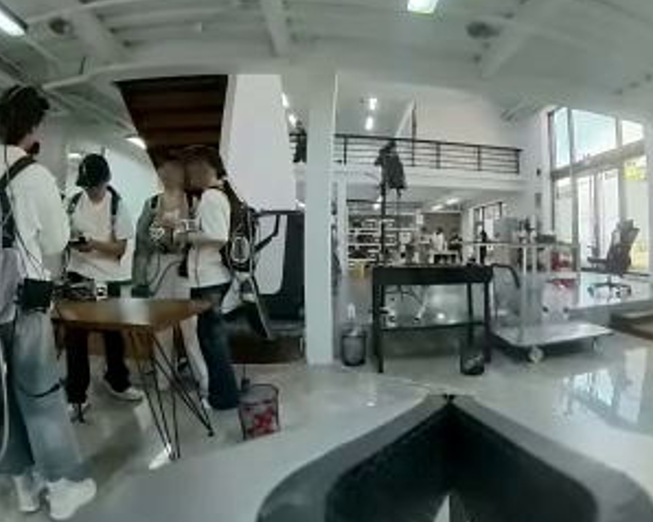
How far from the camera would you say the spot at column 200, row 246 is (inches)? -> 85.6 in
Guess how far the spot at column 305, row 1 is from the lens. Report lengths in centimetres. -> 224.4 cm
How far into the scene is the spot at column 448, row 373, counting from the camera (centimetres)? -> 247.9 cm
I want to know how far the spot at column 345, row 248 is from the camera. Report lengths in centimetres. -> 529.8 cm
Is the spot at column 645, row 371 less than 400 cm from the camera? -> Yep
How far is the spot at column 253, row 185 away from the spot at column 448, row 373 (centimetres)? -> 275.3 cm
